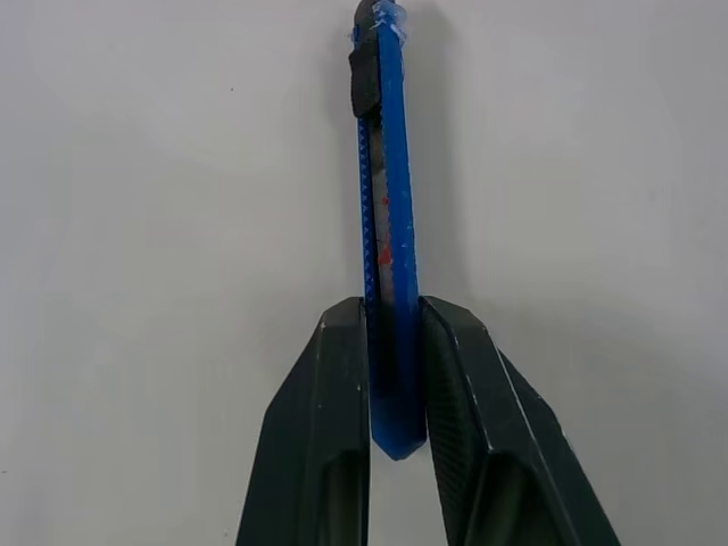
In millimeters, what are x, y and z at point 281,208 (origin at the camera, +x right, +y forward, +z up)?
(-22, 120, 18)

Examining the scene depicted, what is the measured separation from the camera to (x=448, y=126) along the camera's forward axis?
11.3 centimetres

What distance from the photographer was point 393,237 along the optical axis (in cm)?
9.3

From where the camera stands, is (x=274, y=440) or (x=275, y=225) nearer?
(x=274, y=440)

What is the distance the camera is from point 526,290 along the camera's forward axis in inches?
4.08

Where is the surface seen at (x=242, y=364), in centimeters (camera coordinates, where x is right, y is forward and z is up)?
(-3.0, 11.1, -2.2)

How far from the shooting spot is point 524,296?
10.4cm

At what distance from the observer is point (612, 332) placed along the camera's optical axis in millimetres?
97

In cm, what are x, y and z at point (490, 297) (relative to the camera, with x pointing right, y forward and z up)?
(3.0, 10.5, -0.5)

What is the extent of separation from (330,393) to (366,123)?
68 millimetres

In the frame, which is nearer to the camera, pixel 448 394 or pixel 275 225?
pixel 448 394

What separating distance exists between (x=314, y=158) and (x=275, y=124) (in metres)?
0.02

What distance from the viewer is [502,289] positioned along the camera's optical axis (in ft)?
0.34

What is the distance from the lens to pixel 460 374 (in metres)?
0.07

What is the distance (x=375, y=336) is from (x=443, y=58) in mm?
77

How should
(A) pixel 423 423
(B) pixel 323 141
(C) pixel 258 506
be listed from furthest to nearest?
(B) pixel 323 141 > (A) pixel 423 423 > (C) pixel 258 506

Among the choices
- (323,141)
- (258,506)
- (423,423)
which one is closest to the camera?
(258,506)

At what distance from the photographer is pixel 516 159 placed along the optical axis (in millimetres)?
108

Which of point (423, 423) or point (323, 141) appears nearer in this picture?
point (423, 423)

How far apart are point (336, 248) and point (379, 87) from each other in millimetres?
39

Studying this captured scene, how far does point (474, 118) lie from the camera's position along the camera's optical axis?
0.368 ft
